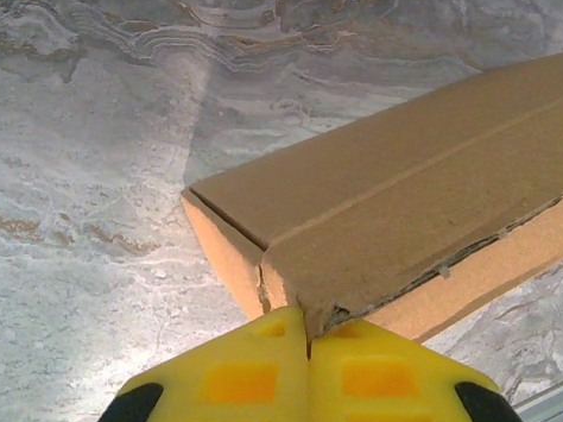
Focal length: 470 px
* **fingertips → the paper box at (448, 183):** 5.5 centimeters
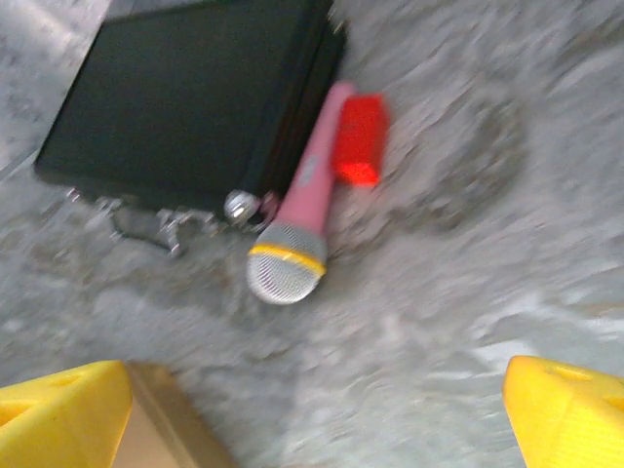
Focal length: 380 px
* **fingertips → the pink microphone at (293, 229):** 16.6 centimeters
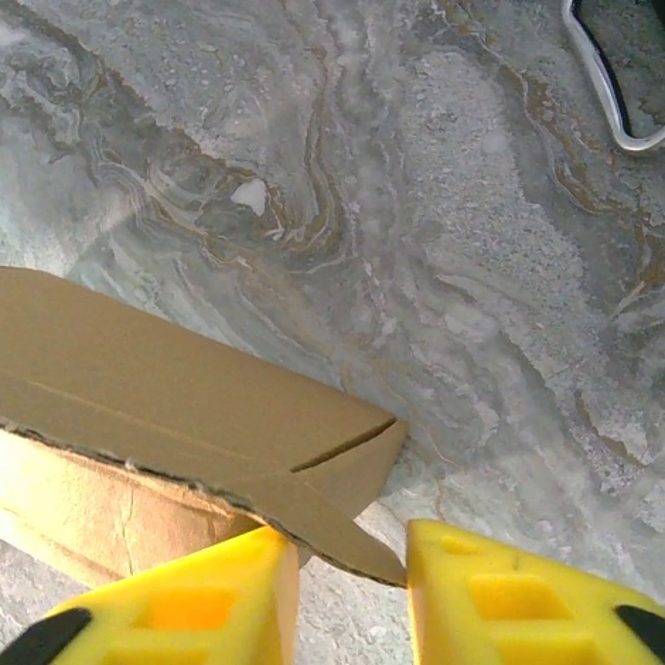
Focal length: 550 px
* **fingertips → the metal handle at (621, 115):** 24.5 centimeters
